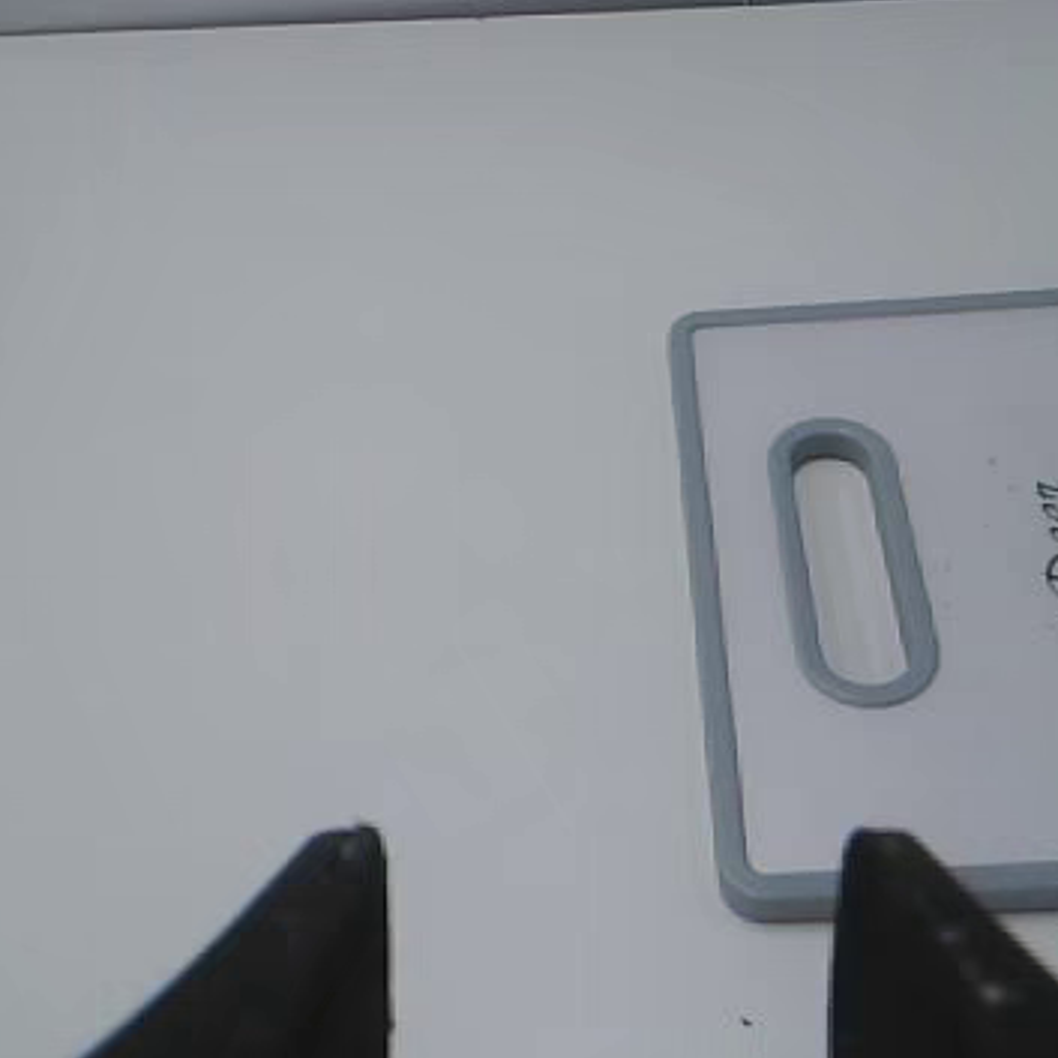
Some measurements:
1. If this photo were printed on thin paper and viewed from the printed side, on which side would the handle be: right or left?
right
2. Which side of the photo is the handle on, right or left?
right
